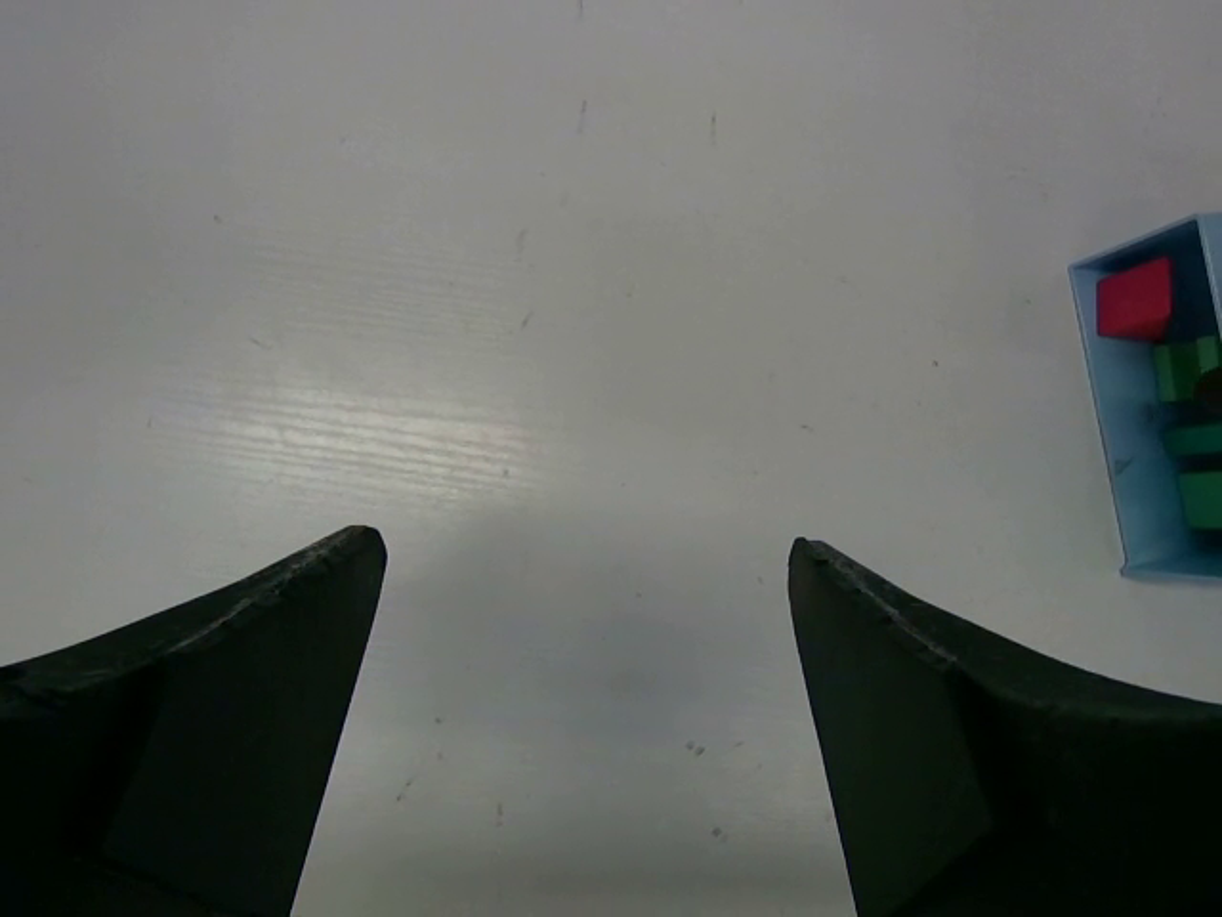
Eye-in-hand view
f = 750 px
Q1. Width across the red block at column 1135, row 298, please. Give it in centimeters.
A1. 3.7 cm

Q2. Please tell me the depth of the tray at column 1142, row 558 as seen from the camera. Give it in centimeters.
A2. 39.0 cm

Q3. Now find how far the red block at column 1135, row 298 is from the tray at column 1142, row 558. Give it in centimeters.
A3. 13.5 cm

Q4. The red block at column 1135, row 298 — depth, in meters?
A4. 0.369 m

